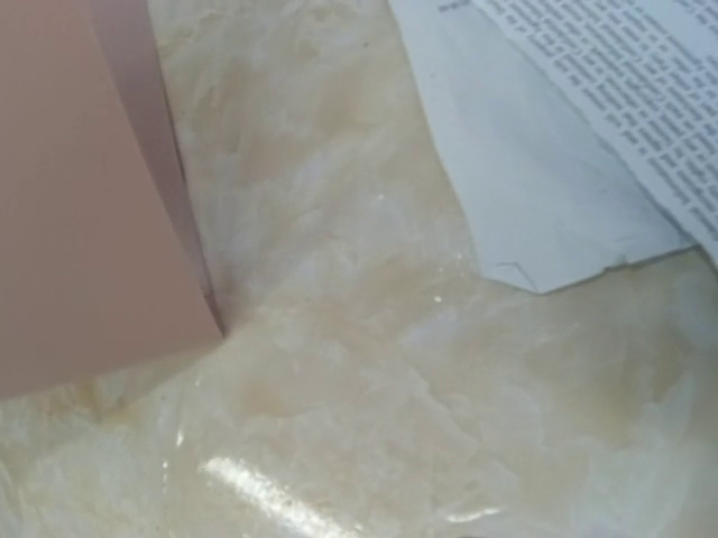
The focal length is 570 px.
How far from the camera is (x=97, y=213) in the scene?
0.562 ft

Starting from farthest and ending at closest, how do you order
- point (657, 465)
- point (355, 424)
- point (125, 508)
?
1. point (125, 508)
2. point (355, 424)
3. point (657, 465)

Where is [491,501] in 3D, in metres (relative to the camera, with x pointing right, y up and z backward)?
(0.046, -0.078, -0.181)

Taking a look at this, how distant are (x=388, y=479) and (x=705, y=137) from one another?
0.157 meters

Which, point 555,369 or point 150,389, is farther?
point 150,389

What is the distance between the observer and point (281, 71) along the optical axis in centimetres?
24.2

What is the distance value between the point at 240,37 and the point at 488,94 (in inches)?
4.97

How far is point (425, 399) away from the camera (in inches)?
7.70

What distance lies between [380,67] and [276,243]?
0.270 ft

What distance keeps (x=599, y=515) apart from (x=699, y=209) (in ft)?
0.332

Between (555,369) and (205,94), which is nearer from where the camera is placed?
(555,369)

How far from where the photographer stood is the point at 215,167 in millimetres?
251

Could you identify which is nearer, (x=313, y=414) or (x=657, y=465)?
(x=657, y=465)

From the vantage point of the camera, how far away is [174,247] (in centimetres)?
19.1

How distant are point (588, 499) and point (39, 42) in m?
0.204

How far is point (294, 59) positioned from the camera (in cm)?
24.0

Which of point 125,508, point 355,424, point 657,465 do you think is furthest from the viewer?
point 125,508

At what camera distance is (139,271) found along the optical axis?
194 millimetres

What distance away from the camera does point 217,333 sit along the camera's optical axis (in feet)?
0.756

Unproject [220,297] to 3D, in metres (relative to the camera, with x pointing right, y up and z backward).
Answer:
(-0.057, -0.012, -0.240)

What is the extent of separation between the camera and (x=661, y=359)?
164 mm

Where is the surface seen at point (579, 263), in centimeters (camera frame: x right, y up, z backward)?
(7.3, 0.2, -17.7)

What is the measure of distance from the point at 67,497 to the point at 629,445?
0.266m
